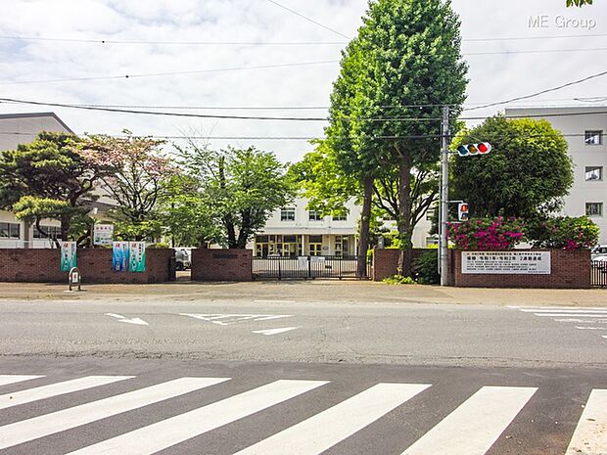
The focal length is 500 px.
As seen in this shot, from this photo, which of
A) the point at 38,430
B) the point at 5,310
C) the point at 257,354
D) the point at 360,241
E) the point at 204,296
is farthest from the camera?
the point at 360,241

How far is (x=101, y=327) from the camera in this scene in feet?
35.6

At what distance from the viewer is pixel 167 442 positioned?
459 cm

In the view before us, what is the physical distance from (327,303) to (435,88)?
1080 centimetres

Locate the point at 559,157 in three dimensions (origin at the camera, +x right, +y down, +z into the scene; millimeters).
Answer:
(11071, -3048, 21703)

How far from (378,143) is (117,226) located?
12.4 meters

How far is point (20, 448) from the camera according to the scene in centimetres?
446

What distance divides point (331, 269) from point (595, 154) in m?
30.1

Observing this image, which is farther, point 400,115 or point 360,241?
point 360,241

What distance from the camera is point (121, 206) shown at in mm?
23938

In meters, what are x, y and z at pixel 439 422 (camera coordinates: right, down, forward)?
(1.40, 2.00, 5.16)

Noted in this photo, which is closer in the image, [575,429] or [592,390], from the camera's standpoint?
[575,429]

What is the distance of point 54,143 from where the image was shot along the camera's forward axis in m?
23.3

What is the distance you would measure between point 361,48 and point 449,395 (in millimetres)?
20537

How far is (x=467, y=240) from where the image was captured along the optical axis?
20.9 metres

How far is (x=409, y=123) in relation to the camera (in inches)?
840

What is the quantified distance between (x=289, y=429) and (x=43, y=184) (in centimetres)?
2216

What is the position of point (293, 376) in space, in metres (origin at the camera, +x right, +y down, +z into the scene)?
(-0.14, 2.07, 6.98)

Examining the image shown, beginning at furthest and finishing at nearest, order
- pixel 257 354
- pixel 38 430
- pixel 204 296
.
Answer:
pixel 204 296, pixel 257 354, pixel 38 430

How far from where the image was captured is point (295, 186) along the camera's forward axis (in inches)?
1045

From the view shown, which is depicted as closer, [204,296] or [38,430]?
[38,430]

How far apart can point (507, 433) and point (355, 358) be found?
339 cm

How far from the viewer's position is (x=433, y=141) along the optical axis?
857 inches
